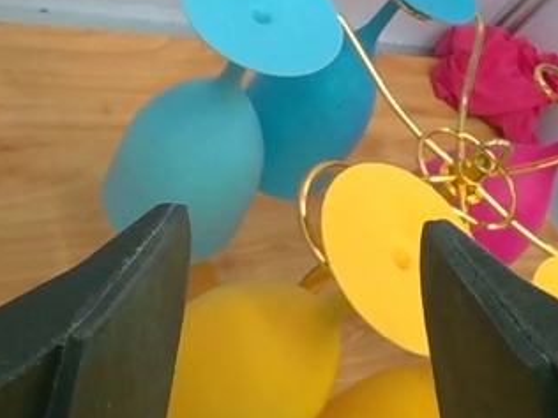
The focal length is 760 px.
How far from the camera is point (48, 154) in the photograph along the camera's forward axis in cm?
63.3

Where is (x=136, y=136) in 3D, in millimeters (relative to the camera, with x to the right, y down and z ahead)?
(-73, -38, 392)

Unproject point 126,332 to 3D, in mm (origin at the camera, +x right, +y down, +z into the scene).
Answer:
(-20, 16, 101)

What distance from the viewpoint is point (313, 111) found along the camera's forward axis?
437 mm

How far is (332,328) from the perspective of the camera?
32.0 centimetres

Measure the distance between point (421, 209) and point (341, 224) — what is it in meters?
0.042

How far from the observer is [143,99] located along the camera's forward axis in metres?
0.716

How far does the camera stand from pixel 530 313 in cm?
9.5

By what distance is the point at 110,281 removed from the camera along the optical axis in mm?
105

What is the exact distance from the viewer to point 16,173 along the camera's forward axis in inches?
24.03

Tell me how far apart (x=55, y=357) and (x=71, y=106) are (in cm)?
62.0

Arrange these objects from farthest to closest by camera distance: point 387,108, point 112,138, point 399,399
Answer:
point 387,108, point 112,138, point 399,399

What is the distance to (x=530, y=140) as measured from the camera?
0.980 meters

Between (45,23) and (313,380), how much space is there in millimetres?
512

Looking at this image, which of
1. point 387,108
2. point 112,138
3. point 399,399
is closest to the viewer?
point 399,399

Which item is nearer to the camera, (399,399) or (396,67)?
(399,399)

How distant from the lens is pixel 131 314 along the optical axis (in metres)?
0.104

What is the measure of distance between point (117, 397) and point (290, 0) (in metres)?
0.269

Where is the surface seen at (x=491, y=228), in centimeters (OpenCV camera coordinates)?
(9.6, 0.8, 34.4)

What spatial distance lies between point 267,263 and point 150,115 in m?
0.319

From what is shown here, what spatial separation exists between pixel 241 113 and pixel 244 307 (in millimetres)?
105
